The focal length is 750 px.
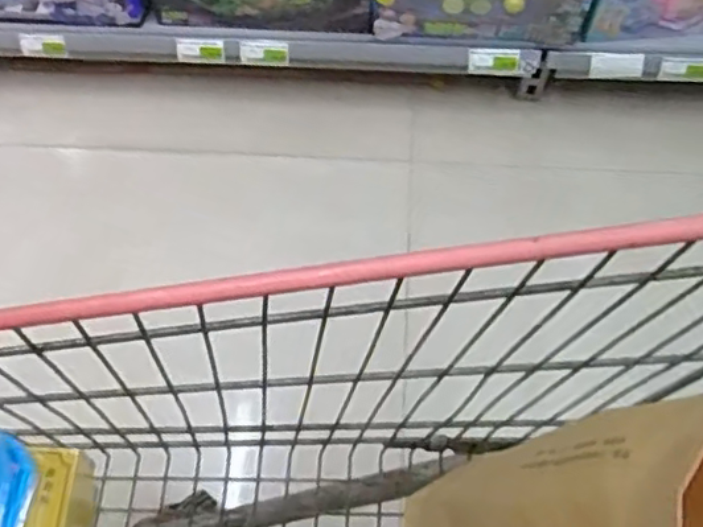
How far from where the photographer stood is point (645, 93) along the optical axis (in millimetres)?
1317

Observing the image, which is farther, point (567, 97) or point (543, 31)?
point (567, 97)

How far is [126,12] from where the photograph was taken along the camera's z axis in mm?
1191

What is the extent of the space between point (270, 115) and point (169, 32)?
23.1 cm

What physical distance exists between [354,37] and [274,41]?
134 mm

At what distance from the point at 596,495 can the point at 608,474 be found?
0.011 meters

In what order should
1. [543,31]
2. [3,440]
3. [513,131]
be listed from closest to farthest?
[3,440]
[543,31]
[513,131]

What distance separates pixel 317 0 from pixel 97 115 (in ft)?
1.599

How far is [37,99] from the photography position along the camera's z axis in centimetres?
138.4

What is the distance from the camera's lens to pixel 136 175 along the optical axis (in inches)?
52.66

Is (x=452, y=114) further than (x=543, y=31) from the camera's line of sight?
Yes

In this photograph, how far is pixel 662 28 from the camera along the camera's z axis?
3.892 ft

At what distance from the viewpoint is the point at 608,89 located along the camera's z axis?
133.2 centimetres

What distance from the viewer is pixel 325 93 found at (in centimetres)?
134.8

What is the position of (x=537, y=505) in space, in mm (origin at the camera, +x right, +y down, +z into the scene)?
(96, 125, 410)

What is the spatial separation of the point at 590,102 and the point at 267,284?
3.638ft

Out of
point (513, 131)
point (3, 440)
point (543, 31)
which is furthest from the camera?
point (513, 131)

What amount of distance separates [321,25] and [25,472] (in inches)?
34.57

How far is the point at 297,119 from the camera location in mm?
1338

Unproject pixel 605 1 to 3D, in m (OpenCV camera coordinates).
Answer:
(0.373, -0.386, 1.100)

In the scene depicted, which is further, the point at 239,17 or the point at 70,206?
the point at 70,206

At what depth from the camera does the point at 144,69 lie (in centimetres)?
139.6

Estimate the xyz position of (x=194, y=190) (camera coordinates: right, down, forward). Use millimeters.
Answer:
(-282, -132, 1338)
